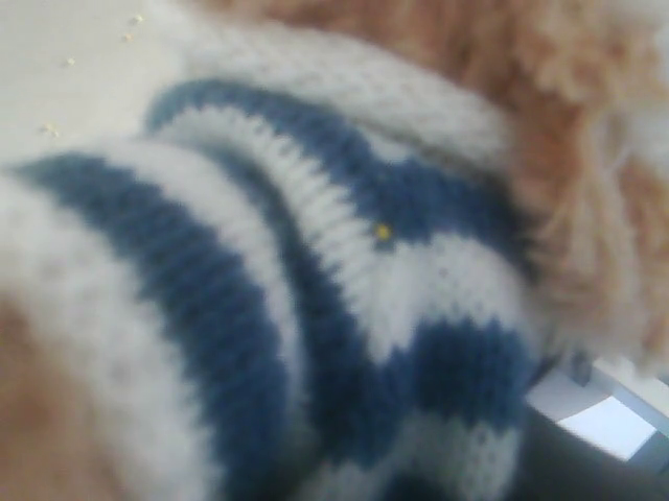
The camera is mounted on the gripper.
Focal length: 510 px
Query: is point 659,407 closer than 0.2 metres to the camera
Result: nope
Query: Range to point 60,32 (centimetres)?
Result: 15.1 centimetres
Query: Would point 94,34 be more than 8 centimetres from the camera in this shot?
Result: yep
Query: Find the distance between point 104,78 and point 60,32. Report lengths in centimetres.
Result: 1.7 centimetres
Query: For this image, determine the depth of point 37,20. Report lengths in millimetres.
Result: 147 millimetres
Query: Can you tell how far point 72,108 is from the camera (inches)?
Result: 6.4 inches
